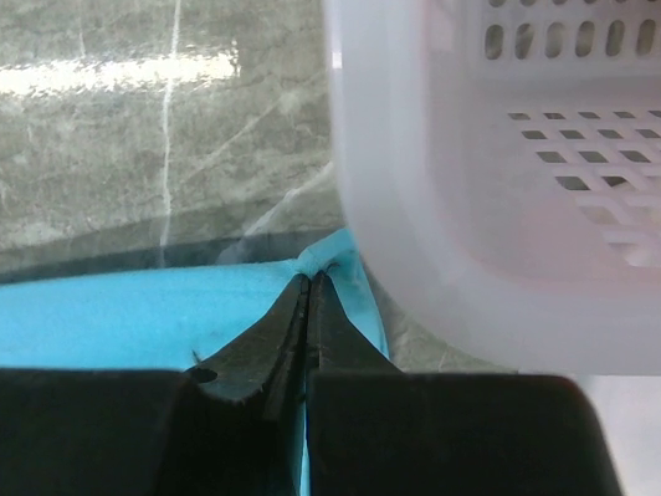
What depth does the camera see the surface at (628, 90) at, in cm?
15.4cm.
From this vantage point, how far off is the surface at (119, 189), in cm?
18.1cm.
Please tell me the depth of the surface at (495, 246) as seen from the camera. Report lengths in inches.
3.3in.
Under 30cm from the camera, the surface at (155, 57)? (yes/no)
Yes.
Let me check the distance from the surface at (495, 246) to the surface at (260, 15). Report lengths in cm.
11.8cm.
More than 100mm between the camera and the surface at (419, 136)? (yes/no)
No.
